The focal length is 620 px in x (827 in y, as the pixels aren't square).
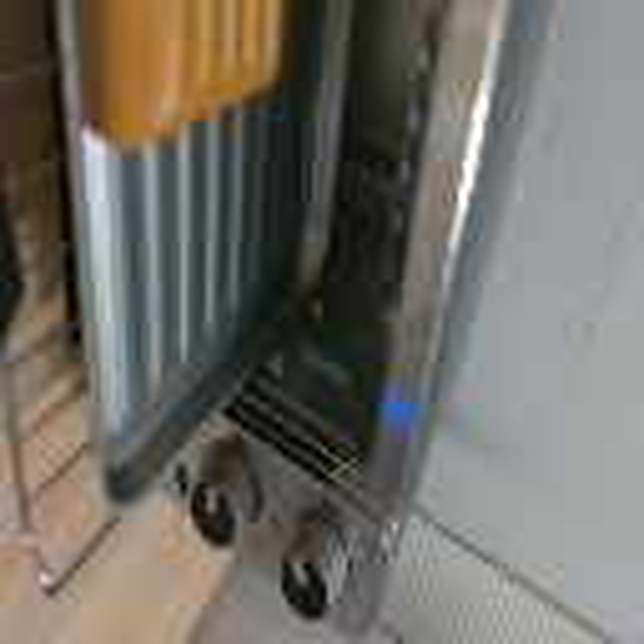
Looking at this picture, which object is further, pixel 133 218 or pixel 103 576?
pixel 103 576

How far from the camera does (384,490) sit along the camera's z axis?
1.079 ft

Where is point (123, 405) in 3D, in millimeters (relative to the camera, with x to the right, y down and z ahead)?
(-91, 29, 284)

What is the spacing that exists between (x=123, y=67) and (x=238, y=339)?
6.73 inches

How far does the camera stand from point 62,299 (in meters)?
0.368

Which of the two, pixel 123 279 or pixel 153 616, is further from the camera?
pixel 153 616

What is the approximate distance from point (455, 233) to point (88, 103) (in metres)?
0.151

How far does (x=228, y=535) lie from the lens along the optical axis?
351 millimetres

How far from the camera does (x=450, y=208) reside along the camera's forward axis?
26.7 cm

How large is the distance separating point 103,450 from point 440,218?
0.164m

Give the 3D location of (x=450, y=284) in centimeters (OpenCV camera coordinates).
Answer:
(5.8, -1.2, 28.1)

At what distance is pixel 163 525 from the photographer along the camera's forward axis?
1.902ft

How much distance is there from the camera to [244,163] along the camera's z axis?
323 mm

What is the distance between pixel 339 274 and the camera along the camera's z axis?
0.434 meters

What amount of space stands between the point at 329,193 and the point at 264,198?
64 millimetres

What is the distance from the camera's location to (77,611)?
48.1 centimetres

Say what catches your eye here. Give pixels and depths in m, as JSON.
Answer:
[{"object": "ribbed pan", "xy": [213, 279], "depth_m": 0.325}, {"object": "bread", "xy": [178, 62], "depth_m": 0.216}]
